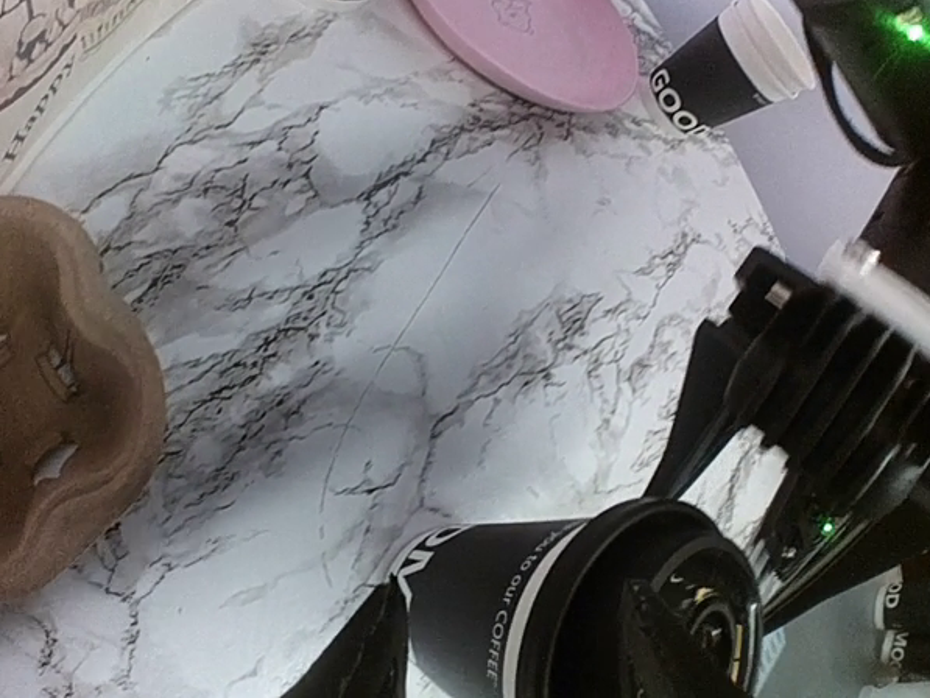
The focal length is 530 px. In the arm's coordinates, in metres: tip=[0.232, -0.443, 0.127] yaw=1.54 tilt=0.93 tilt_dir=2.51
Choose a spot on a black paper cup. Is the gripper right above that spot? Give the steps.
Black paper cup: pixel (493, 589)
Where the gripper would land: (332, 547)
Offset right in the image ≈ 0.021 m
Offset up in the image ≈ -0.003 m
Image right, in the arm's axes = (cos(yaw), sin(yaw)) = (cos(1.54), sin(1.54)) = (0.031, 1.000)
Image up, in the arm's axes = (-sin(yaw), cos(yaw)) = (-1.000, 0.031)
Move = offset right × image right + offset up × image up = 0.021 × (0.031, 1.000) + (-0.003) × (-1.000, 0.031) = (0.004, 0.021) m
Goal = tip + move = (0.232, -0.443) + (0.004, 0.021) = (0.236, -0.422) m
Distance to move = √(0.004² + 0.021²) = 0.021 m
Lined up (within 0.02 m)? 0.021 ≥ 0.02, so no
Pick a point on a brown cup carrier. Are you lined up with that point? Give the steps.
Brown cup carrier: pixel (81, 377)
Where the gripper would land: (332, 547)
Offset right in the image ≈ -0.099 m
Offset up in the image ≈ 0.052 m
Image right, in the arm's axes = (cos(yaw), sin(yaw)) = (cos(1.54), sin(1.54)) = (0.031, 1.000)
Image up, in the arm's axes = (-sin(yaw), cos(yaw)) = (-1.000, 0.031)
Move = offset right × image right + offset up × image up = -0.099 × (0.031, 1.000) + 0.052 × (-1.000, 0.031) = (-0.055, -0.097) m
Goal = tip + move = (0.232, -0.443) + (-0.055, -0.097) = (0.177, -0.540) m
Distance to move = √((-0.055)² + (-0.097)²) = 0.112 m
Lined up (within 0.02 m)? 0.112 ≥ 0.02, so no
